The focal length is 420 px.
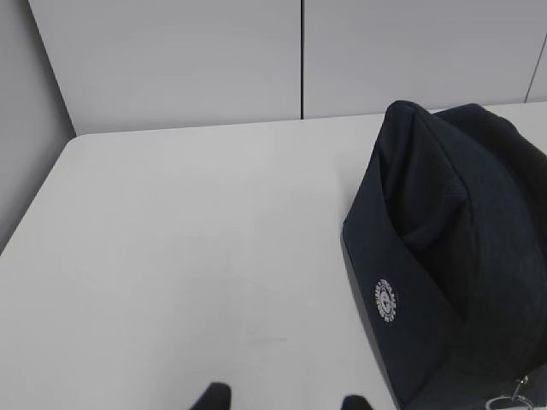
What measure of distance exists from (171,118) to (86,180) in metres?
0.188

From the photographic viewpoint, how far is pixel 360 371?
368 mm

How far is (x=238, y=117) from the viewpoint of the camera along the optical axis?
716 millimetres

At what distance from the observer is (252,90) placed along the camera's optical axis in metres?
0.689

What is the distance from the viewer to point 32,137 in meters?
0.616

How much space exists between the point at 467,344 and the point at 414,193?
0.425 feet

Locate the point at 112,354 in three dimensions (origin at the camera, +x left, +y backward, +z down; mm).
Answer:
(148, -390, 150)

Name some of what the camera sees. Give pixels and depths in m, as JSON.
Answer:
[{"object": "small round white emblem", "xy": [386, 301], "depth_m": 0.358}, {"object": "bag", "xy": [445, 248], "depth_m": 0.312}]

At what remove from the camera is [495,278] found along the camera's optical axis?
0.273m

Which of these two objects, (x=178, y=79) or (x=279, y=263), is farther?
(x=178, y=79)

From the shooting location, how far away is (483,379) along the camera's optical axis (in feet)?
0.958

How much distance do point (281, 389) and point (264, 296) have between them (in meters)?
0.092

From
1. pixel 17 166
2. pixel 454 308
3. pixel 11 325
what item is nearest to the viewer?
pixel 454 308

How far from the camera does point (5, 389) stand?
36.9cm

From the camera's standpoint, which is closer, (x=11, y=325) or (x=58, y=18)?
(x=11, y=325)

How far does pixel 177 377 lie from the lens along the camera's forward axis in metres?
0.372

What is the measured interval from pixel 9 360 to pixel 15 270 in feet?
0.373

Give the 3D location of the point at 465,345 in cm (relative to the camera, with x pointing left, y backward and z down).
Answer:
(-12.8, -28.3, 10.3)
